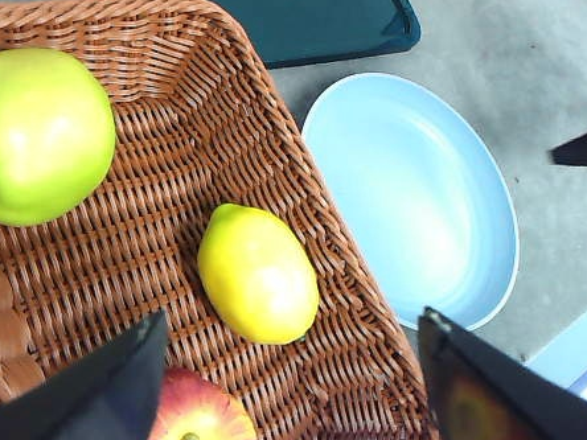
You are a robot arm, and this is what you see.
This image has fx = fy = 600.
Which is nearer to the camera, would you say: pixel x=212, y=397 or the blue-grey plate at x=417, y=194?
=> Pixel x=212, y=397 is nearer.
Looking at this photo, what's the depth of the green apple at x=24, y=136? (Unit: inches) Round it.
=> The depth is 10 inches.
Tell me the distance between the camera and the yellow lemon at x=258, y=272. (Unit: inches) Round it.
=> Somewhere near 12 inches.
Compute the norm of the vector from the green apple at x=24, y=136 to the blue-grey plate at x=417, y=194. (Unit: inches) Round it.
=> Best guess: 12 inches.
